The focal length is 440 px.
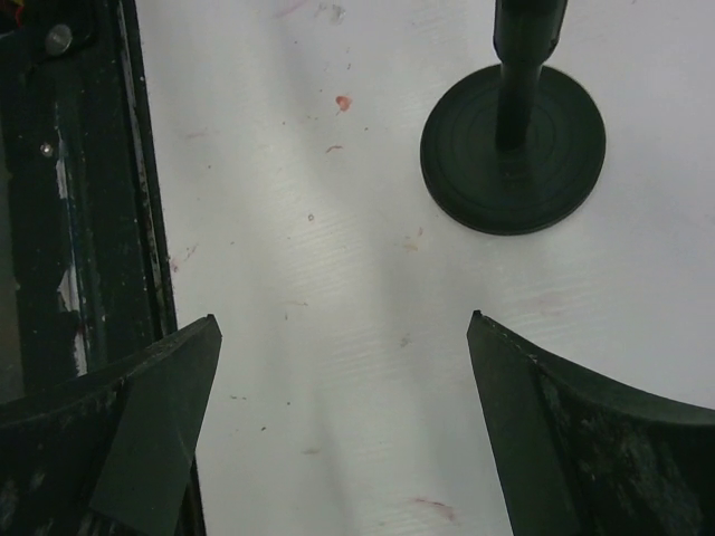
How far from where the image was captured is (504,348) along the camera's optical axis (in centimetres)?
11.3

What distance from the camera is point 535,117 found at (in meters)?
0.27

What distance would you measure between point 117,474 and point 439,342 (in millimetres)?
209

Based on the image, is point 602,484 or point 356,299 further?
point 356,299

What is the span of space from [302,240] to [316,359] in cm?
8.2

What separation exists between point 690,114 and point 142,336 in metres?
0.39

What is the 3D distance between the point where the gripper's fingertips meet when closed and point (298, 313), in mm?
154

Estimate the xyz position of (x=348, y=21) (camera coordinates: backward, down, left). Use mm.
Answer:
(-322, -184, 9)

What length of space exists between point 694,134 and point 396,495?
0.28 meters

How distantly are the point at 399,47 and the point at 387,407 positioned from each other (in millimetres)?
246

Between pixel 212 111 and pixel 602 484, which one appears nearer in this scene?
pixel 602 484

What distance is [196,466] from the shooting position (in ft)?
0.99

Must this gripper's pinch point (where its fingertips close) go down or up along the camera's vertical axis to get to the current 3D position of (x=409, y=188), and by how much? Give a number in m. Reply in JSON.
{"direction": "up", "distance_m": 0.074}

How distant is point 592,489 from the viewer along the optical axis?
0.07 metres

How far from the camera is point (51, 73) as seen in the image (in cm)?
38.8

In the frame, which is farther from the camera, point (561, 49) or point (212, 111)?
point (212, 111)

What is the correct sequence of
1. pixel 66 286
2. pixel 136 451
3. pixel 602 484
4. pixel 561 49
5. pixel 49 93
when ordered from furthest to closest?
pixel 49 93, pixel 66 286, pixel 561 49, pixel 136 451, pixel 602 484

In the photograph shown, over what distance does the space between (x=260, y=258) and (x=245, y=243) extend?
0.056 ft

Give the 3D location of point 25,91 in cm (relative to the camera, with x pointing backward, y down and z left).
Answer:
(-39.2, -16.2, 30.4)

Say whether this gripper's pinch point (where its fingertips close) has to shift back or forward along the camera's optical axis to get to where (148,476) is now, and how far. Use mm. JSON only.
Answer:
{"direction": "back", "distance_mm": 49}

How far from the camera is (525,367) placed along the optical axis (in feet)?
0.32

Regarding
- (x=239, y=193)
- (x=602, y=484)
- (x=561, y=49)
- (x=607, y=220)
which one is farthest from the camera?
(x=239, y=193)

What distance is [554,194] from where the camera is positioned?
0.26 meters

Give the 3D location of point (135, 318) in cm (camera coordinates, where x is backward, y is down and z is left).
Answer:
(-33.0, 3.7, 17.0)

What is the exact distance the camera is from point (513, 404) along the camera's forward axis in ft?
0.35

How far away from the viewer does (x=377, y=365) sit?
0.919 feet

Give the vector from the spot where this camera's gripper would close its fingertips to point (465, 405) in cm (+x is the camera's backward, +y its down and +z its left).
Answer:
(-11.4, 6.2, -6.9)
